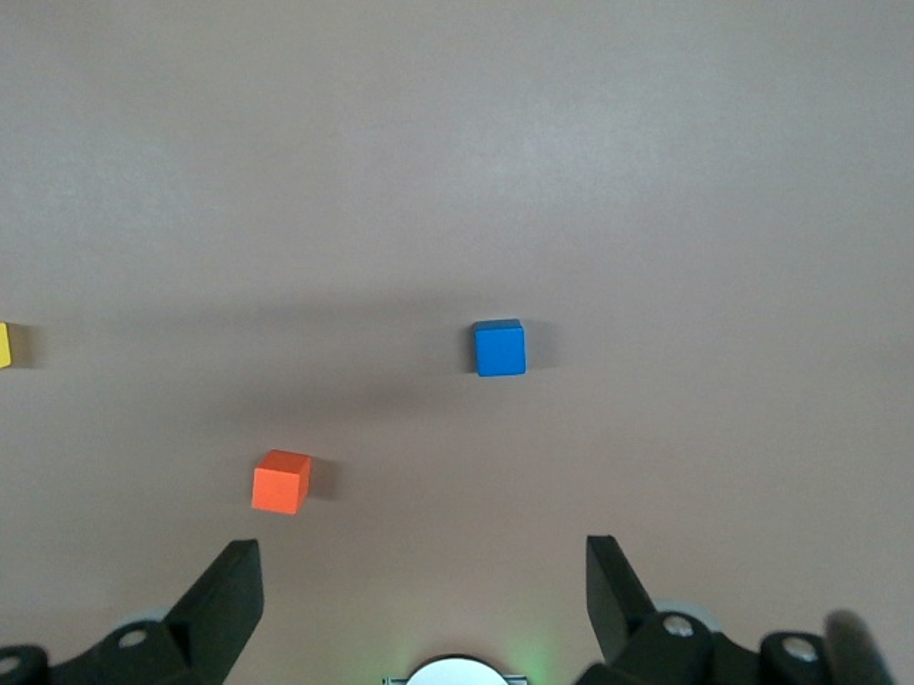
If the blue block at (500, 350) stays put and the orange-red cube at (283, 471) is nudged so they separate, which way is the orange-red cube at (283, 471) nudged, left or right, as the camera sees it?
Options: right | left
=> left
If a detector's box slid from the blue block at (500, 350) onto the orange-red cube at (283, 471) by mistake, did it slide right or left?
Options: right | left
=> left
